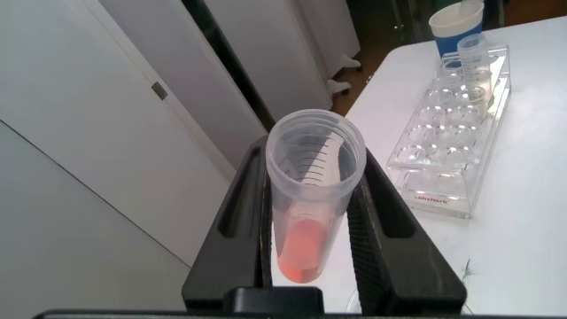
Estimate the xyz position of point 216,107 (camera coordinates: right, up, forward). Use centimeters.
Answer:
(-22.8, 18.8, 105.9)

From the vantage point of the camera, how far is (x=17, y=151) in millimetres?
770

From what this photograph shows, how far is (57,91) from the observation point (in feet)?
2.411

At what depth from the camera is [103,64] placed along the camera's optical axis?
0.695 metres

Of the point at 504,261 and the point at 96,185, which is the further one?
the point at 96,185

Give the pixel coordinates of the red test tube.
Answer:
(312, 199)

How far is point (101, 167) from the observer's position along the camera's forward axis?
34.27 inches

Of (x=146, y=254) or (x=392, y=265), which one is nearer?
(x=392, y=265)

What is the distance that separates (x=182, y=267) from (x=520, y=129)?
114.6 centimetres

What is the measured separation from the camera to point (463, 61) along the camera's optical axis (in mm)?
359

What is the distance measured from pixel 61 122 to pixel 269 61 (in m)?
1.027

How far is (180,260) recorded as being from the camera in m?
1.142

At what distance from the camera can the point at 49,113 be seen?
760 millimetres

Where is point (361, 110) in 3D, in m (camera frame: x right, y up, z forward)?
(0.163, 0.094, 0.558)

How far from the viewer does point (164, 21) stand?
0.876 meters

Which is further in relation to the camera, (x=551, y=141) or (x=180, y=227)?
(x=180, y=227)

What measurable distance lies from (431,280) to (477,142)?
326 millimetres

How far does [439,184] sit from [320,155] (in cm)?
26.7
